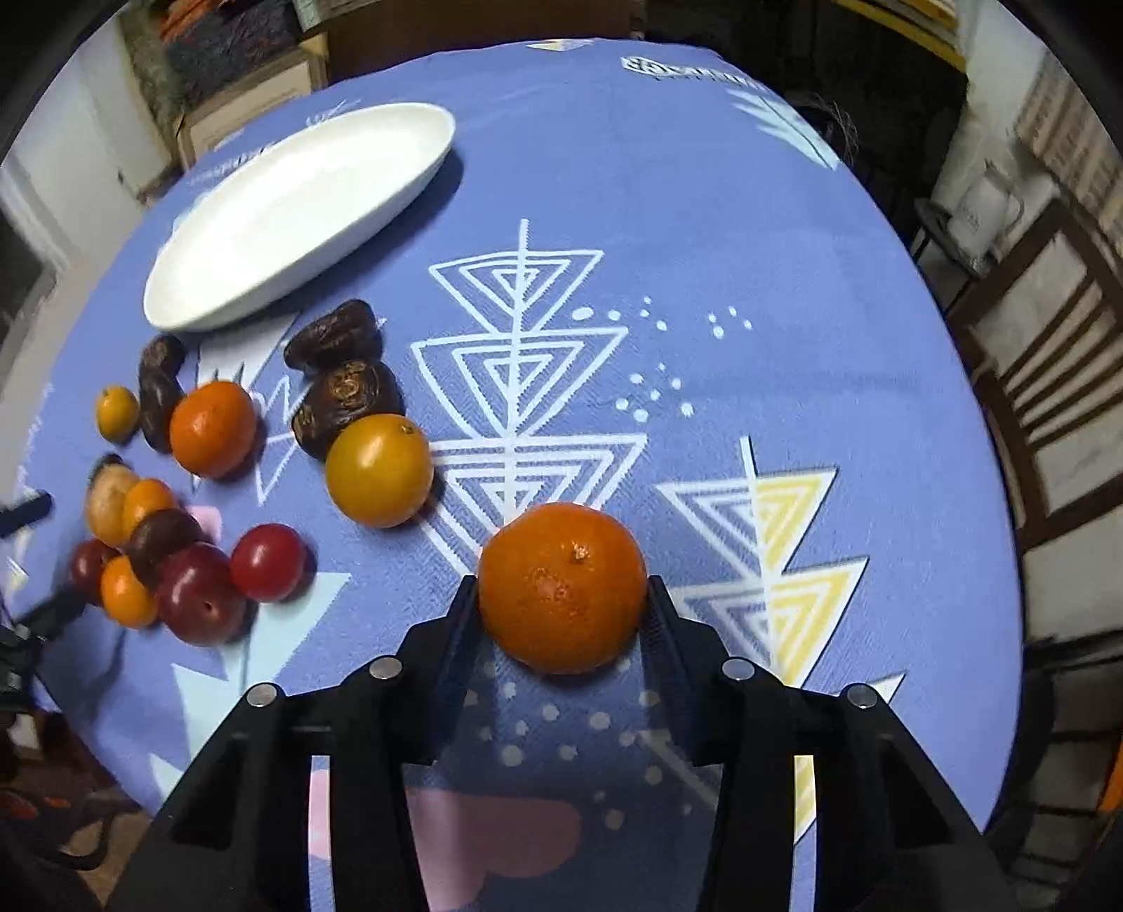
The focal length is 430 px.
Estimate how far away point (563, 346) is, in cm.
17.1
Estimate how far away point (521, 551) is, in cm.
10.2
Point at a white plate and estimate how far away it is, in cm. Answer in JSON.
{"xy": [211, 309], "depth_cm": 15.2}
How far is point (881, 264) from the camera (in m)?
0.18
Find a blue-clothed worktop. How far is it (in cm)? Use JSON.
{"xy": [702, 211], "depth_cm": 20.0}
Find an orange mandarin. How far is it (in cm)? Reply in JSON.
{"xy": [562, 586], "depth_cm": 9.6}
